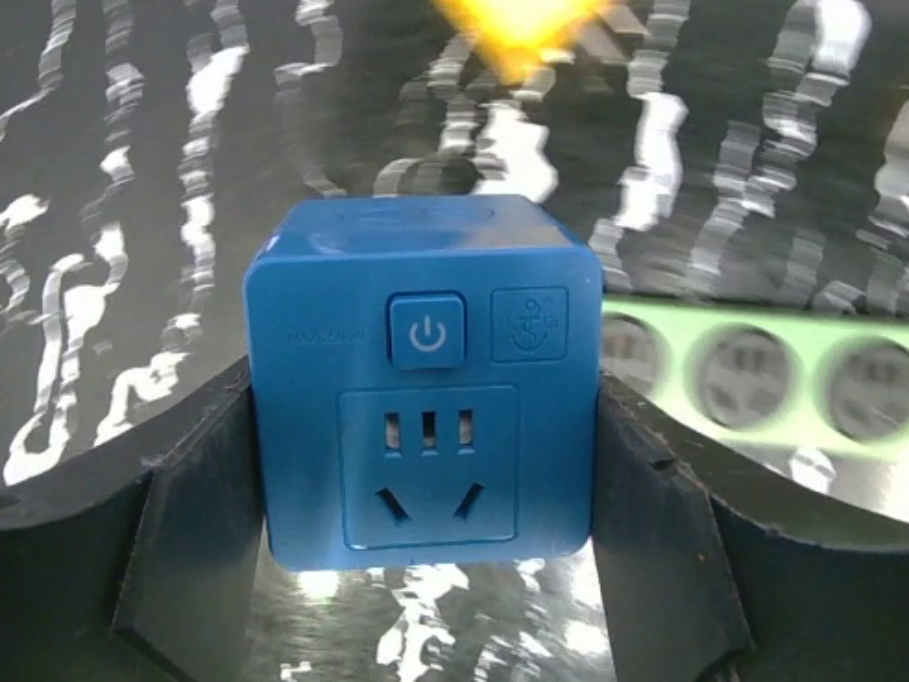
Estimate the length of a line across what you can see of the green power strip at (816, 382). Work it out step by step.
Actual size ≈ 4.6 cm
Edge pixels: (811, 447), (822, 316)
Size in the image = √((822 − 811)² + (447 − 316)²) = 131 px
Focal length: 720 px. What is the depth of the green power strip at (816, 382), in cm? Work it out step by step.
Depth = focal length × actual size ÷ size in the image = 720 × 4.6 ÷ 131 = 25.3 cm
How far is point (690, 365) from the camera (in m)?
0.254
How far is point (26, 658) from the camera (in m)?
0.060
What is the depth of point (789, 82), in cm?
27.2
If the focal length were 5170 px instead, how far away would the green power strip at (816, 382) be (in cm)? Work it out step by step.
Depth = focal length × actual size ÷ size in the image = 5170 × 4.6 ÷ 131 = 181.5 cm
